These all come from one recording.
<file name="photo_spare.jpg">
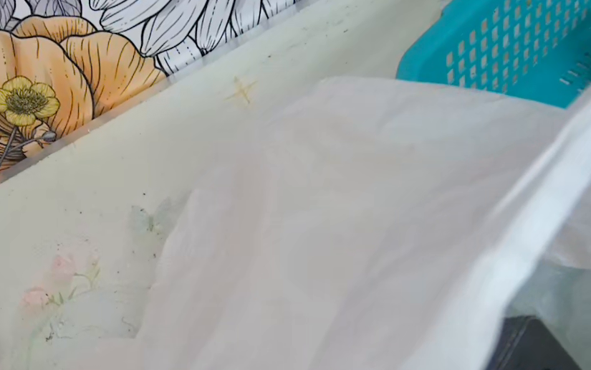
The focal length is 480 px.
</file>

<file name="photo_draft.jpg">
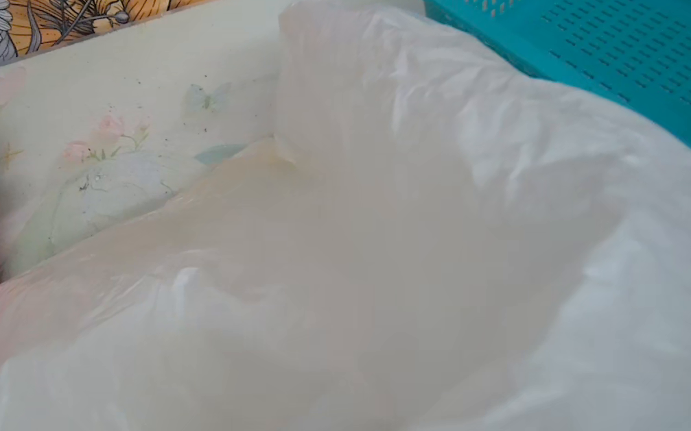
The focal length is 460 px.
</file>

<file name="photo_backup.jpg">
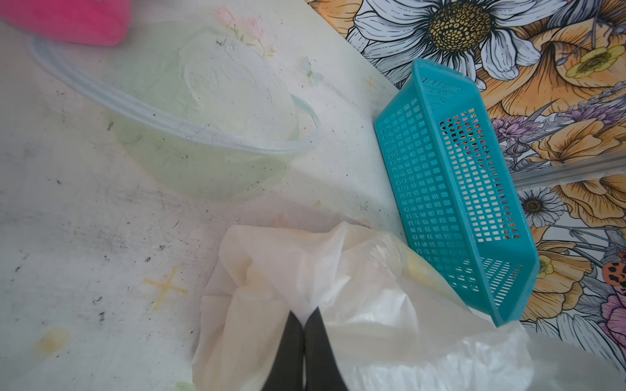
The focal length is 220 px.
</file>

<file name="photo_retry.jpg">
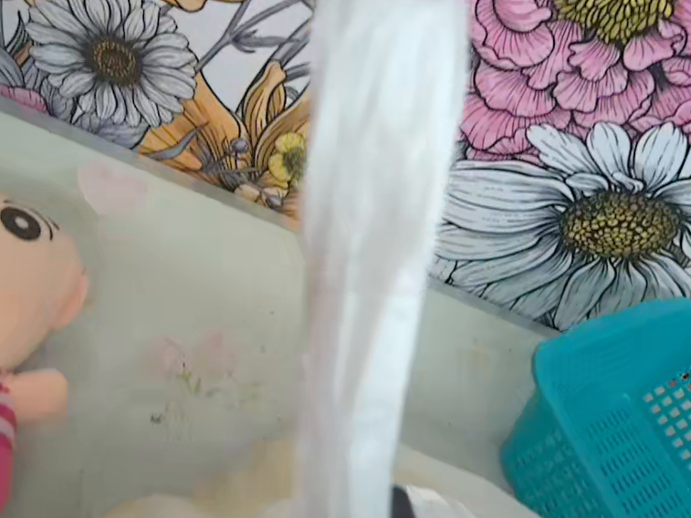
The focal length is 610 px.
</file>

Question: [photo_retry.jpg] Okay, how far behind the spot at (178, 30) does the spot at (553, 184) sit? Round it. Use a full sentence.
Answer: Relative to the camera, the spot at (553, 184) is deeper than the spot at (178, 30) by 7 cm.

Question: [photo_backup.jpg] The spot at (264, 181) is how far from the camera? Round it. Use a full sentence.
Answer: The distance from the camera to the spot at (264, 181) comes out to 25 cm.

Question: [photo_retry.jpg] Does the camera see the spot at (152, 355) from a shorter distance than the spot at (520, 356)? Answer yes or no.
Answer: Yes.

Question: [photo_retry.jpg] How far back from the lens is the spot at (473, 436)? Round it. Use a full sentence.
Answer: Measured from the camera, the spot at (473, 436) is 50 cm away.

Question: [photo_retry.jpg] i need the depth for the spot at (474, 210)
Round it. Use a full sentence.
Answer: The range from the camera to the spot at (474, 210) is 54 cm.

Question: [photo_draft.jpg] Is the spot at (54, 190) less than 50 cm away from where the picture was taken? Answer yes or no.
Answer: Yes.

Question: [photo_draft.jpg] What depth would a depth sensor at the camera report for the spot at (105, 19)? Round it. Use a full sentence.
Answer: Looking through the camera, the spot at (105, 19) is about 48 cm away.

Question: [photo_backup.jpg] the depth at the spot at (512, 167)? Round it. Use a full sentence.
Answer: From the lens, the spot at (512, 167) is about 68 cm away.

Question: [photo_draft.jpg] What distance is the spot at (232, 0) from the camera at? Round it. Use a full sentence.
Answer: Measured from the camera, the spot at (232, 0) is 48 cm away.

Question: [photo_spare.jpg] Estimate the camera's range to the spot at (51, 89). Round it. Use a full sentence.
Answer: Looking through the camera, the spot at (51, 89) is about 48 cm away.

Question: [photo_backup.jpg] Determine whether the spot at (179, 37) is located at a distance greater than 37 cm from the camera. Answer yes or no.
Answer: No.

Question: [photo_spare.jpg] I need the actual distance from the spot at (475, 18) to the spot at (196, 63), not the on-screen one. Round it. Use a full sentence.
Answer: A straight line from the spot at (475, 18) to the spot at (196, 63) would be 29 cm long.

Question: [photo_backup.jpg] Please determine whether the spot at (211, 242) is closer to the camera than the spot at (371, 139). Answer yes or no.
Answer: Yes.

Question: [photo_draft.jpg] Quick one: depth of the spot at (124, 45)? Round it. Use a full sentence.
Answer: The distance from the camera to the spot at (124, 45) comes out to 45 cm.

